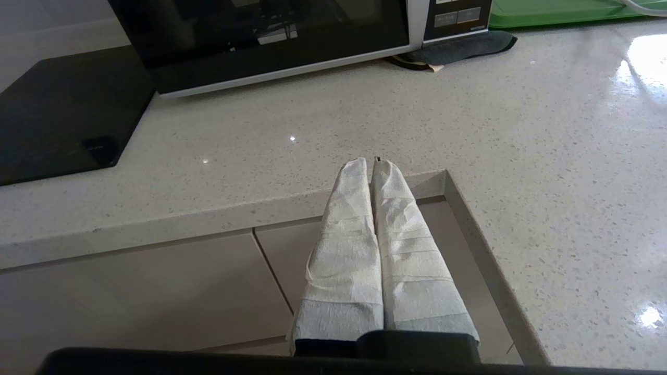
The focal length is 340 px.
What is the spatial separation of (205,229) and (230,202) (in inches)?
1.52

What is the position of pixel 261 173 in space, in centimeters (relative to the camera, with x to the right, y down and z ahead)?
(-8.2, -1.8, 37.5)

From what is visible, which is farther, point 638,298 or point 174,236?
point 174,236

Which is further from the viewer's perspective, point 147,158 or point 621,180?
point 147,158

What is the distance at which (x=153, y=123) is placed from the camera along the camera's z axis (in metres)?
0.485

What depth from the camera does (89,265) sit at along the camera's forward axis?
0.356m

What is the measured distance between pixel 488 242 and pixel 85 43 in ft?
3.047

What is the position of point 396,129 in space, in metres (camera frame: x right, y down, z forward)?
(0.074, -0.070, 0.396)

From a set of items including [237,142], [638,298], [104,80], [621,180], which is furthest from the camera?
[104,80]

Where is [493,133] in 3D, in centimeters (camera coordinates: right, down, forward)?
(17.6, -6.1, 36.6)

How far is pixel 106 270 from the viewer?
364 mm

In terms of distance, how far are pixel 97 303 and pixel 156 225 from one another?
0.535 ft

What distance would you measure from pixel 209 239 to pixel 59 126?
14.55 inches

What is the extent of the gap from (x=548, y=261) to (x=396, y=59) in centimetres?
36.5

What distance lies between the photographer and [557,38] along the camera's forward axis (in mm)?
498

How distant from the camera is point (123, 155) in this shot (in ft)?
1.440

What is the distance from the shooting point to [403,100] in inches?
17.20

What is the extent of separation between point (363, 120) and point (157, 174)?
0.853ft

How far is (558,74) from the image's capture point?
431 millimetres

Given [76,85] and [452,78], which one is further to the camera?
[76,85]

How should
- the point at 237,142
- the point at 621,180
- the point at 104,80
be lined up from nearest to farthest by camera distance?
the point at 621,180
the point at 237,142
the point at 104,80

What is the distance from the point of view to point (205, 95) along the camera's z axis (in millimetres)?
521

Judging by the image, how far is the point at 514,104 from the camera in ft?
1.310
